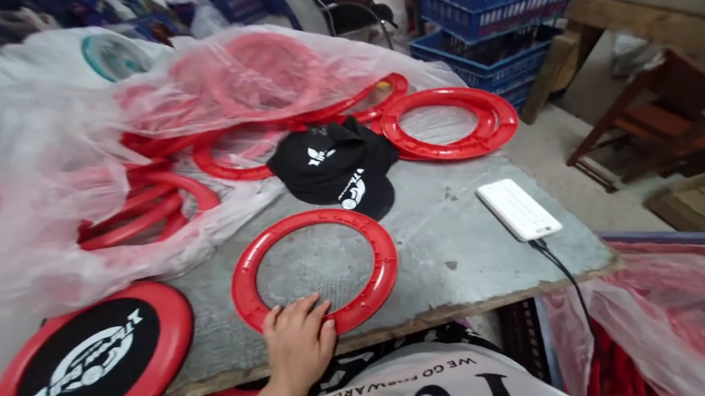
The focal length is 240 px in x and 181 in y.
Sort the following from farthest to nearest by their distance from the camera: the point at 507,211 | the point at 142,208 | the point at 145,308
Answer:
the point at 142,208, the point at 145,308, the point at 507,211

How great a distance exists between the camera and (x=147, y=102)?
0.650 m

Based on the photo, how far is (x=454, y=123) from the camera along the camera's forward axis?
573 mm

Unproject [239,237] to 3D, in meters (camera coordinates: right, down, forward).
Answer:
(-0.232, 0.115, 0.537)

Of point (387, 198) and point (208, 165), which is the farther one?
point (208, 165)

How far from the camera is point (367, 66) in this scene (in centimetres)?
60.2

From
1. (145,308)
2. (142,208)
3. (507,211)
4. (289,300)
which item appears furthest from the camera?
(142,208)

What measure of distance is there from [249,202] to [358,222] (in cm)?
25.9

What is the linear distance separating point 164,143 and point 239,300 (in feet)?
1.821

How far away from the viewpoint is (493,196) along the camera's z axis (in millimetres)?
386

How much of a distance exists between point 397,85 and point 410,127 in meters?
0.200

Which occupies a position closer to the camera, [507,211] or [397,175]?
[507,211]

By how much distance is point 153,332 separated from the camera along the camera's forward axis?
41.7cm

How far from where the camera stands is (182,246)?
0.501 meters

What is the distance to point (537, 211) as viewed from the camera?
34.4 cm

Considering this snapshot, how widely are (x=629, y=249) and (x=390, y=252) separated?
0.709 metres

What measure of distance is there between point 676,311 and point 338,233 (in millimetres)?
917

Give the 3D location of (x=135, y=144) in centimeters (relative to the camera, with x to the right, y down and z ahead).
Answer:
(-53.7, -17.0, 72.6)

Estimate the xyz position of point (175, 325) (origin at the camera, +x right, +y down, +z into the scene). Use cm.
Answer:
(-29.3, 28.6, 41.9)

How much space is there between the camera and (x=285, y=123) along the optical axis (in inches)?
27.69

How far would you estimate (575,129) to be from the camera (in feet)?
3.864

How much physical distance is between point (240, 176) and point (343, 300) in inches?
18.49

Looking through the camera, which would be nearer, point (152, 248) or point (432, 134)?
point (152, 248)
